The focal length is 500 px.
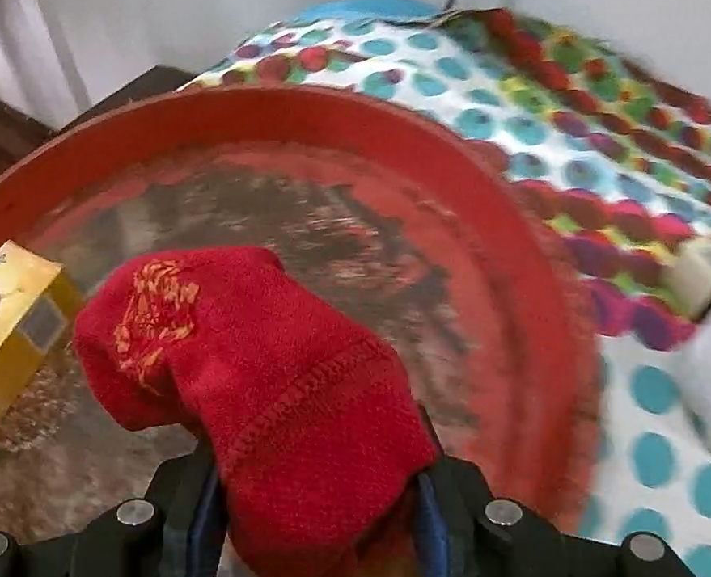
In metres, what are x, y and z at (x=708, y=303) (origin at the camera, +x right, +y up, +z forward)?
(0.172, -0.007, 0.197)

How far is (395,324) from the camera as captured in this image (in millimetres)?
209

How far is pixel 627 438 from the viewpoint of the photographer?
174mm

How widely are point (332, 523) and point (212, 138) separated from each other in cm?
25.1

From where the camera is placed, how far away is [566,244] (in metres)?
0.237

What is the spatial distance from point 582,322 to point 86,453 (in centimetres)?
19.7

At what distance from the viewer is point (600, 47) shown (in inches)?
12.00

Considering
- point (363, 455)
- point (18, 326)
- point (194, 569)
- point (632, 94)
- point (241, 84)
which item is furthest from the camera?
point (632, 94)

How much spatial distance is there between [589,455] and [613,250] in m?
0.135

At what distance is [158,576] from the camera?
0.204 ft

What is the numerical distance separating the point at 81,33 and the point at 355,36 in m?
0.762

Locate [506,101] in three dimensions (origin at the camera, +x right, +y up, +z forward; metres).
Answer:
(0.103, 0.125, 0.306)

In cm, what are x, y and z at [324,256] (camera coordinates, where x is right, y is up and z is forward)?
(-1.4, 1.5, 23.2)

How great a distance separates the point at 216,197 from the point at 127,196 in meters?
0.056

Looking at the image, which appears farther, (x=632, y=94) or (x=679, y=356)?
(x=632, y=94)

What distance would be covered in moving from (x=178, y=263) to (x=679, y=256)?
22.5 centimetres

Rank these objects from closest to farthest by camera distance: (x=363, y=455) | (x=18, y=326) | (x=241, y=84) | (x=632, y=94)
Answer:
(x=363, y=455), (x=18, y=326), (x=241, y=84), (x=632, y=94)

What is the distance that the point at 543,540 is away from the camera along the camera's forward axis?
69 millimetres

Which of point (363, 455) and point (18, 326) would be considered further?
point (18, 326)

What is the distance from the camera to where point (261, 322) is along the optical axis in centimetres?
9.9

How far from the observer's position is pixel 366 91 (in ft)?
0.980

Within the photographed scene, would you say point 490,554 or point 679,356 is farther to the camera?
point 679,356

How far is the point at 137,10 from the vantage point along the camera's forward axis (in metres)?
0.628
